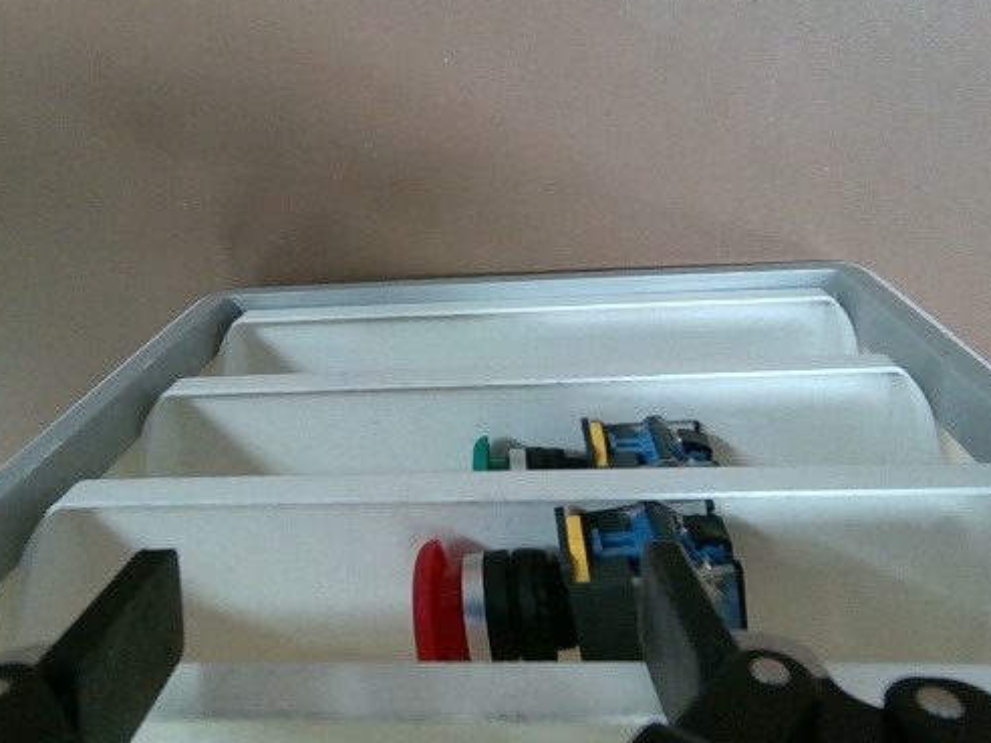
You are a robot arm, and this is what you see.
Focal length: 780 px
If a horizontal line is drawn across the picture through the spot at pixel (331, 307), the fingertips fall below it.
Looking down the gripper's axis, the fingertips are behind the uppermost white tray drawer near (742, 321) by 15 cm.
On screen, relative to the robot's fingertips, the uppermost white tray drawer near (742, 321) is higher.
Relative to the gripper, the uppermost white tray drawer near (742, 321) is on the right.
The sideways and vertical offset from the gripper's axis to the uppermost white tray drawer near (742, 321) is 12 cm to the right and 3 cm up.
